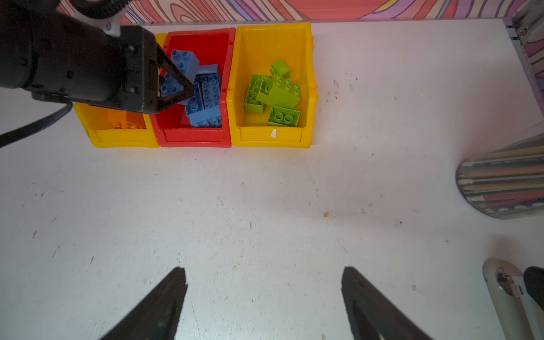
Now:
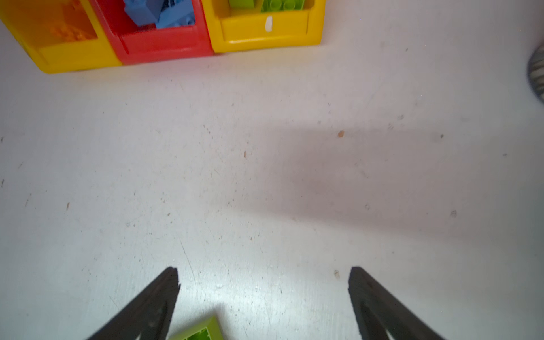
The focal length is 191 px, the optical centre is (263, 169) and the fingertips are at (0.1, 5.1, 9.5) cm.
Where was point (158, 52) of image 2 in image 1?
[190, 142]
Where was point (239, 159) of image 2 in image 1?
[245, 228]
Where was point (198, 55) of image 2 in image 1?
[220, 146]
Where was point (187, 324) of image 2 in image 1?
out of view
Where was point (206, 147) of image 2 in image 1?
[219, 216]
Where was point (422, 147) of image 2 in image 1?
[387, 230]
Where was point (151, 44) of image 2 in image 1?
[185, 136]
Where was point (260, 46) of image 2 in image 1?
[266, 145]
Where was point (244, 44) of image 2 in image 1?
[255, 143]
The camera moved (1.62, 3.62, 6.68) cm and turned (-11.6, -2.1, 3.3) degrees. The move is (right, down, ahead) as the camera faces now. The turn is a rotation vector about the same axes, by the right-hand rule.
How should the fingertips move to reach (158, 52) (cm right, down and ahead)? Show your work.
Same point in image 1: (190, 142)
Lens distortion: small, but non-square pixels can throw off triangulation
Estimated depth: about 23.1 cm
Right of the camera: about -12.8 cm
Down from the camera: about -13.3 cm
From the fingertips = (right, down, depth) - fingertips = (-12.8, -13.3, 23.1) - (0.1, 5.1, 9.5) = (-12.9, -18.4, 13.6) cm
Between the fingers? no
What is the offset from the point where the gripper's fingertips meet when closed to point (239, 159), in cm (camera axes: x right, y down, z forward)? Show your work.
Same point in image 1: (245, 228)
Lens distortion: small, but non-square pixels can throw off triangulation
Estimated depth: about 22.8 cm
Right of the camera = (x - centre x) * depth / focal length = (239 - 263) * 22.8 / 191 = -2.9 cm
Down from the camera = (y - centre y) * depth / focal length = (159 - 169) * 22.8 / 191 = -1.2 cm
From the fingertips = (right, down, depth) - fingertips = (-2.9, -1.2, 22.8) - (0.1, 5.1, 9.5) = (-3.0, -6.3, 13.3) cm
Between the fingers? no
